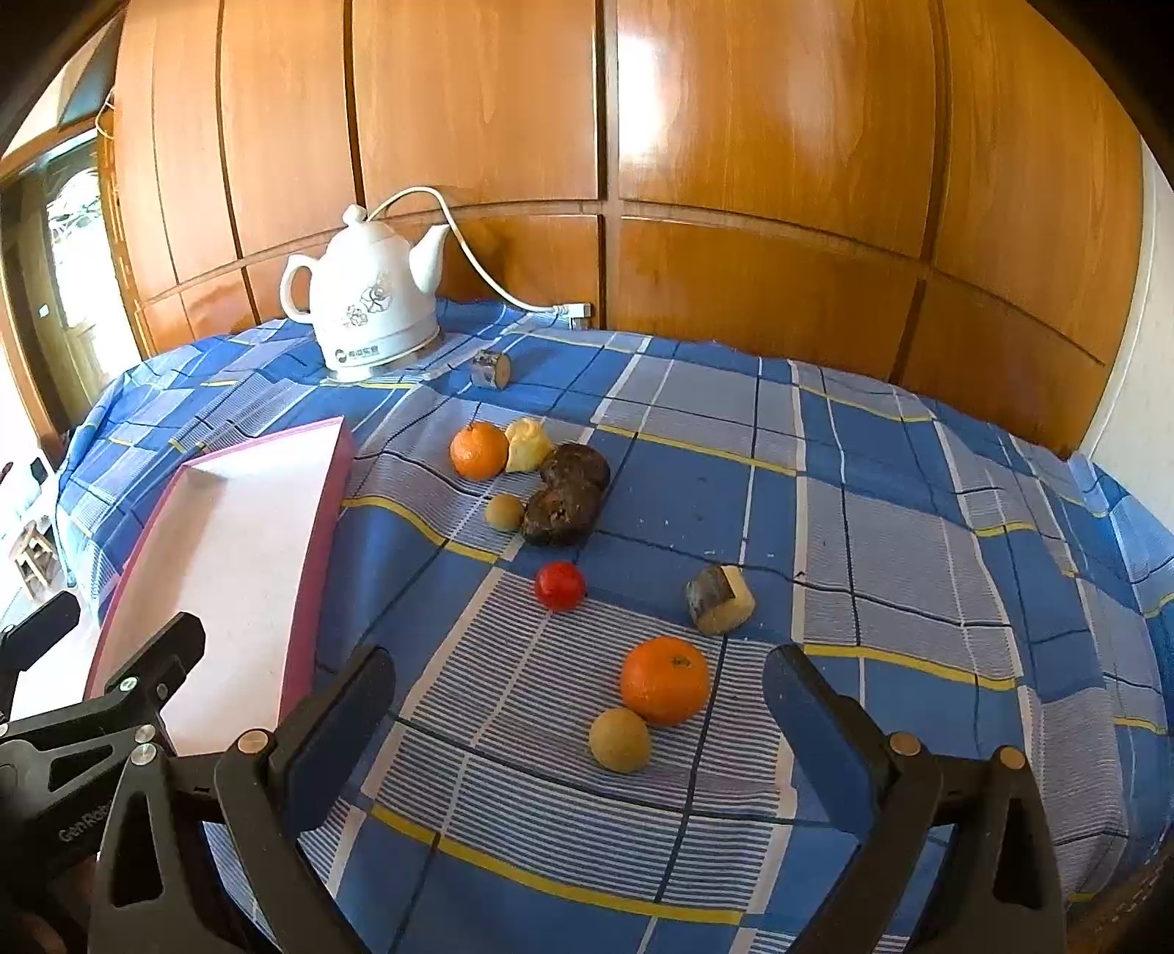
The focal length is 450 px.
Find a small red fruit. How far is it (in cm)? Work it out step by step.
Position in the image: (560, 588)
Edge pixels: (534, 586), (585, 586)
Size in the image = 585 - 534 = 51 px
True size: about 2.6 cm
Depth = focal length * true size / size in the image = 450 * 2.6 / 51 = 22.9 cm
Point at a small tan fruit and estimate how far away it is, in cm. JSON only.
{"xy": [621, 746], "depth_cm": 16.2}
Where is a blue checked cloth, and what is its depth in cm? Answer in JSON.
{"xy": [727, 452], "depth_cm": 33.9}
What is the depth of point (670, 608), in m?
0.24
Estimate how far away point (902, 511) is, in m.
0.29
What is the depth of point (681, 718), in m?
0.17
